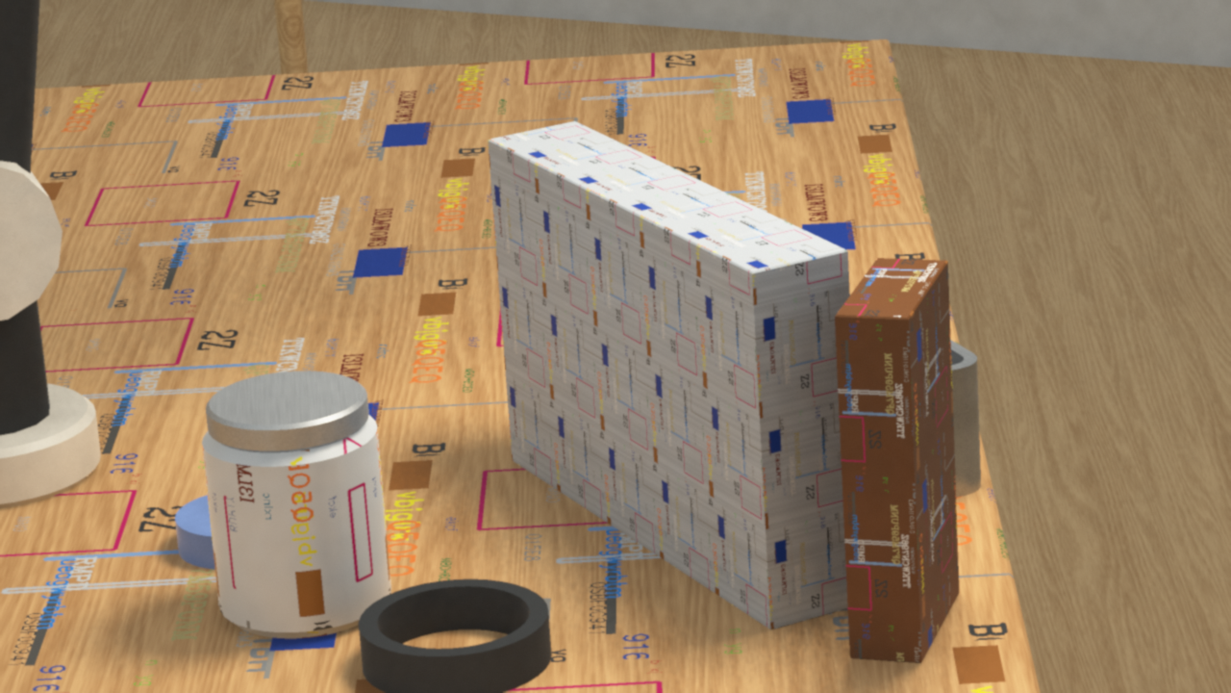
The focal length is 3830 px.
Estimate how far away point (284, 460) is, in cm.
191.2
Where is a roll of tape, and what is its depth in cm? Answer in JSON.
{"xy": [449, 614], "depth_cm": 194.3}
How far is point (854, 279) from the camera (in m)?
2.426
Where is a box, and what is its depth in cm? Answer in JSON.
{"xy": [674, 366], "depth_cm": 195.4}
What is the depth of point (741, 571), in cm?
193.6
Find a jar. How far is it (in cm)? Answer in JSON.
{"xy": [295, 503], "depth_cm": 191.8}
